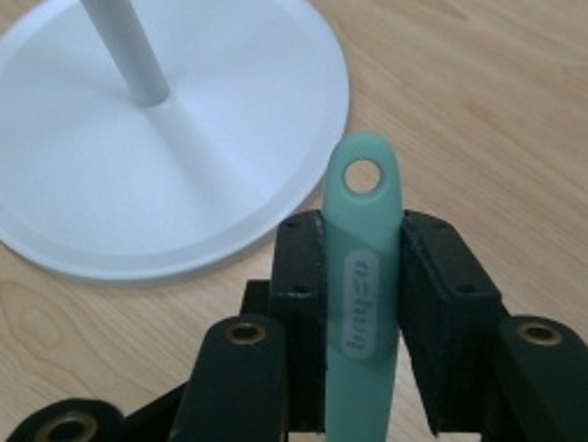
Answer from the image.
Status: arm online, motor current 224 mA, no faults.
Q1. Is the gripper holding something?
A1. Yes, it is

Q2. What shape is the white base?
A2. Round and flat

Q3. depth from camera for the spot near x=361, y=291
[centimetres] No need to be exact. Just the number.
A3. 10

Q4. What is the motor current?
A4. The motor current is 224 mA.

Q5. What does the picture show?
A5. A black gripper holds a green object with a hole near its end, above a wood-grain surface where a round white base with a pole stands.

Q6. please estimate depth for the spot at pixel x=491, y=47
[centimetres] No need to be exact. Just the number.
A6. 29

